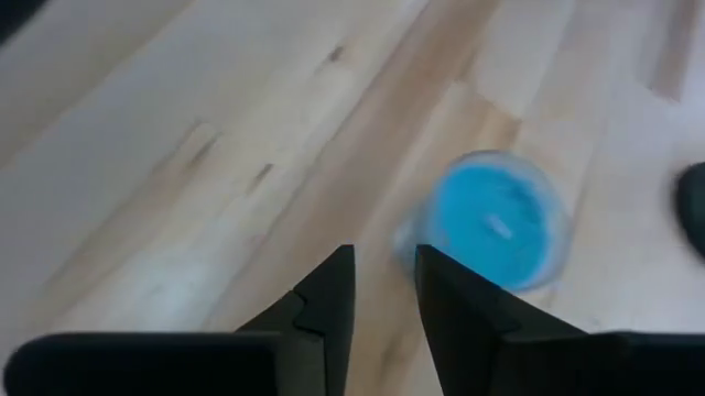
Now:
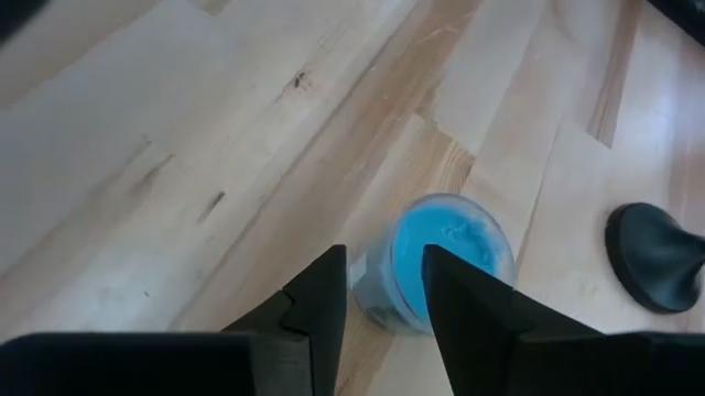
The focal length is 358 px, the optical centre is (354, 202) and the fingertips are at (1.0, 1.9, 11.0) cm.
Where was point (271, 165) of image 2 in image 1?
[315, 136]
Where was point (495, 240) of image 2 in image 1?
[545, 199]
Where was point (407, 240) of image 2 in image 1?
[452, 197]
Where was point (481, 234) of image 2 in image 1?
[531, 193]
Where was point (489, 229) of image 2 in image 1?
[539, 188]
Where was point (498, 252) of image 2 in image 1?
[549, 211]
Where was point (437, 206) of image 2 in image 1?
[483, 164]
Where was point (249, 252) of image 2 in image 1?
[297, 219]
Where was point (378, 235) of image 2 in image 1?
[421, 200]
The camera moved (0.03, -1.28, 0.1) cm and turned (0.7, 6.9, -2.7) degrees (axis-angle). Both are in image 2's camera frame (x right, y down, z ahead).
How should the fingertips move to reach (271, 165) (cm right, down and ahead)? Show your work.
In image 1: (315, 136)
Lens distortion: small
With the camera's turn undone = (315, 136) rotated by (-0.7, -6.9, 2.7) degrees = (274, 136)
Disparity in y = 136 - 165 = -29 px
Pixels from centre = 136 - 202 = -66 px
Depth = (focal length × move down - pixels from centre × move ahead) / disparity = (358 × (-1.28) - (-66) × 0.1) / (-29) = (-458.24 - (-6.6)) / (-29) = -451.64 / (-29) = 15.6 cm
Right of the camera = (x - centre x) × depth / focal length = (271 - 354) × 15.6 / 358 = -3.6 cm
Down from the camera = (y - centre y) × depth / focal length = (165 - 202) × 15.6 / 358 = -1.6 cm
Offset = (right, down, depth) - fingertips = (-3.6, -1.6, 15.6) - (1.0, 1.9, 11.0) = (-4.6, -3.5, 4.6) cm
Between the fingers? no
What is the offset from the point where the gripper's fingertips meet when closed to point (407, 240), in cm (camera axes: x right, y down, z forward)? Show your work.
In image 1: (452, 197)
Lens distortion: small
With the camera's turn undone = (452, 197) rotated by (-0.7, -6.9, 2.7) degrees = (407, 205)
Disparity in y = 205 - 240 = -35 px
Pixels from centre = 205 - 202 = 3 px
Depth = (focal length × move down - pixels from centre × move ahead) / disparity = (358 × (-1.28) - 3 × 0.1) / (-35) = (-458.24 - 0.3) / (-35) = -458.54 / (-35) = 13.1 cm
Right of the camera = (x - centre x) × depth / focal length = (407 - 354) × 13.1 / 358 = 1.9 cm
Down from the camera = (y - centre y) × depth / focal length = (240 - 202) × 13.1 / 358 = 1.4 cm
Offset = (right, down, depth) - fingertips = (1.9, 1.4, 13.1) - (1.0, 1.9, 11.0) = (0.9, -0.5, 2.1) cm
Between the fingers? no
